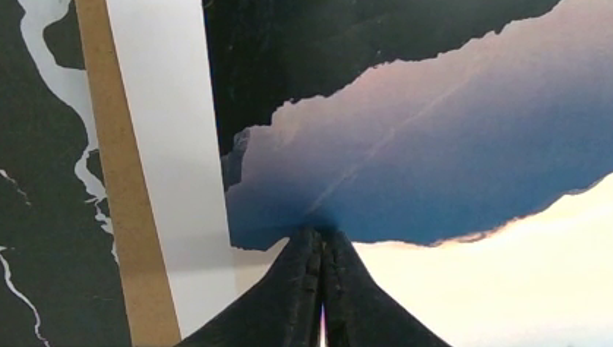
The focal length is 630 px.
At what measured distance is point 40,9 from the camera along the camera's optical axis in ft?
0.37

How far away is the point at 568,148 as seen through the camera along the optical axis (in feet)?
0.46

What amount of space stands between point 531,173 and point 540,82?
0.081 ft

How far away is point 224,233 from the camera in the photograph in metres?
0.15

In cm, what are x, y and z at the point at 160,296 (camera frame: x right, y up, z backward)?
(-3.6, -3.1, -16.0)

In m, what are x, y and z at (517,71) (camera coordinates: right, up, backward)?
(0.043, 0.021, -0.127)

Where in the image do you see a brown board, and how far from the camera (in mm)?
[107,98], 124 mm

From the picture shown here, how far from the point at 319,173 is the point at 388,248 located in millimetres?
31

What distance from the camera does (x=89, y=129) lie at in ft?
0.42

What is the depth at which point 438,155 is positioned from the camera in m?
0.14

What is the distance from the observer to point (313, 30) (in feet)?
0.39

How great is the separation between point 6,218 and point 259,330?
0.08 m

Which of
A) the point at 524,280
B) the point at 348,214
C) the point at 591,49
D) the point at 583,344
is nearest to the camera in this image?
the point at 591,49

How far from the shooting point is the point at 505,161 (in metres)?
0.14

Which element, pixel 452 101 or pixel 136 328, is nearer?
pixel 452 101

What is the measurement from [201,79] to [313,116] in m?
0.02

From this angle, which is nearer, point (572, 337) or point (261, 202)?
point (261, 202)

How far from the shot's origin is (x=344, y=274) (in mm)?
110
